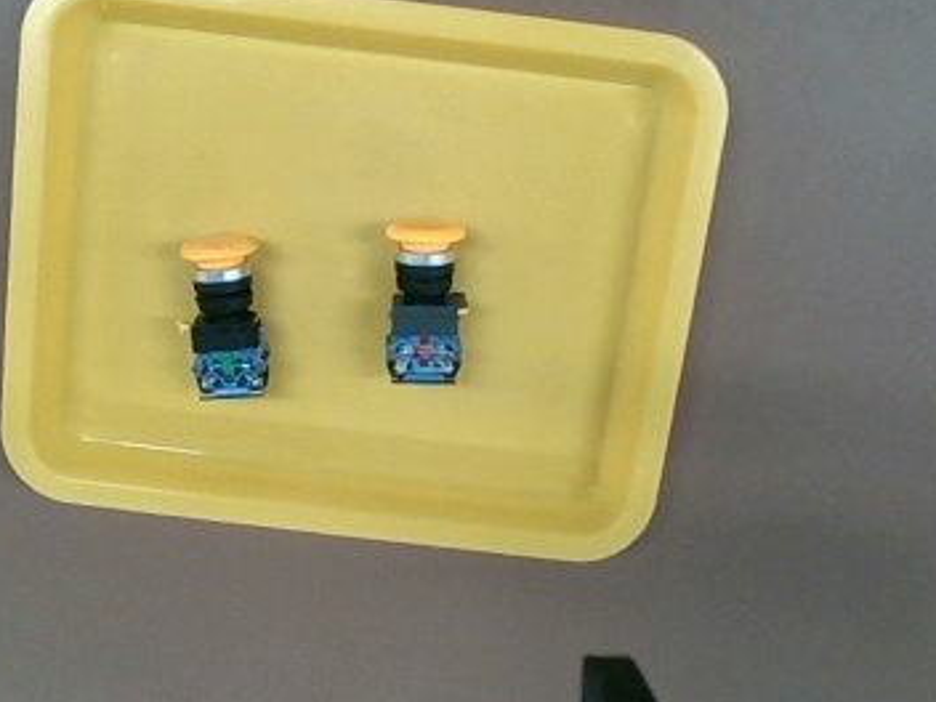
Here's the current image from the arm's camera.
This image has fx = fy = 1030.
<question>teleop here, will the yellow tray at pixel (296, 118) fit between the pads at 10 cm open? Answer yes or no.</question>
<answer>no</answer>
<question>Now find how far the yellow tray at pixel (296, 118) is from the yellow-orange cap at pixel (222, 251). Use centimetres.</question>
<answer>~7.6 cm</answer>
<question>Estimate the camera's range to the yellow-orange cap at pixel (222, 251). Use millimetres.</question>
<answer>~511 mm</answer>
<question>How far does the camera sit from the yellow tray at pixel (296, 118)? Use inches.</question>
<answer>~20.2 in</answer>
